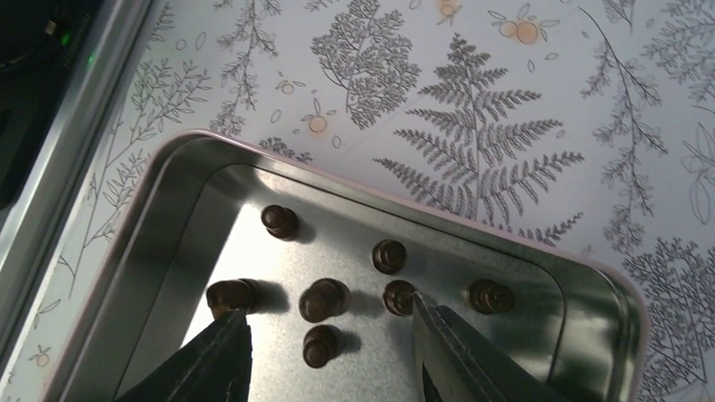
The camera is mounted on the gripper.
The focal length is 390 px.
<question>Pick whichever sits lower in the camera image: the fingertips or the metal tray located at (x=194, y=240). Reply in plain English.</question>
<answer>In the camera image, the fingertips appear lower than the metal tray located at (x=194, y=240).</answer>
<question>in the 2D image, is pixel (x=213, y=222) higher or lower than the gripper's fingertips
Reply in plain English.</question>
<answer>In the 2D image, pixel (x=213, y=222) appears higher than the gripper's fingertips.</answer>
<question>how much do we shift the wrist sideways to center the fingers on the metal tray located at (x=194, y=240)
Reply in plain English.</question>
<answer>It comes to 0.072 m to the left.</answer>
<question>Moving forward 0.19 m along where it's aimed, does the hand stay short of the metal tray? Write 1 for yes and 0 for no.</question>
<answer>0</answer>
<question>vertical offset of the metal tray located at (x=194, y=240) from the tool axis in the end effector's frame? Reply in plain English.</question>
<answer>Go 0.032 m down.</answer>
